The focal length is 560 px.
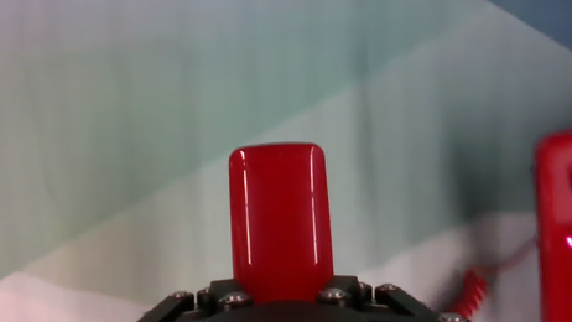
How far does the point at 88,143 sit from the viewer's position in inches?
14.27

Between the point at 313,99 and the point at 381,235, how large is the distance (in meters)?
0.104

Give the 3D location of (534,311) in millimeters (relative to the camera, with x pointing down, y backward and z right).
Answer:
(104, -392, 172)

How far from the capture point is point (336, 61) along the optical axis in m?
0.355

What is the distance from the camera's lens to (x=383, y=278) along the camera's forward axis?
38.5cm

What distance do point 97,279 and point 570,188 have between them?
0.304m

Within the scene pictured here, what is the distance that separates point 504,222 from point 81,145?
0.285m

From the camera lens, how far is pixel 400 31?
352 millimetres

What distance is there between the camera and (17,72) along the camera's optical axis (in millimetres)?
352

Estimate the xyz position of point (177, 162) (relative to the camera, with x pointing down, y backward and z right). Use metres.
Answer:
(0.001, -0.366, -0.071)

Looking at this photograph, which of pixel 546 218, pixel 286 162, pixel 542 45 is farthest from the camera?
pixel 542 45

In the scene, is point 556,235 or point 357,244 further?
point 357,244

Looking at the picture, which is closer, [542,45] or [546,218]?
[546,218]

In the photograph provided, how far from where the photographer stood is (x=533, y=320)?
1.291 ft

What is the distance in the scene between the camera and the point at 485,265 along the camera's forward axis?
0.385m

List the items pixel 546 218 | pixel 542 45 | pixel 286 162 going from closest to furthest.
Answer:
pixel 286 162 < pixel 546 218 < pixel 542 45

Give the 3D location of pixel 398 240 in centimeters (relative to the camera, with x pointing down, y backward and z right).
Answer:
(5.4, -38.0, 7.6)

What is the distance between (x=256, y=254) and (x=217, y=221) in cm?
21.5

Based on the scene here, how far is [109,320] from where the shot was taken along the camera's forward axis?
0.387m

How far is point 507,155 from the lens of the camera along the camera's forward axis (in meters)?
0.369

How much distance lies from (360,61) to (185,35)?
0.369 ft

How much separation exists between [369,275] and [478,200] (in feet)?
0.292

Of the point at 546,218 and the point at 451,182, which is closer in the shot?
the point at 546,218
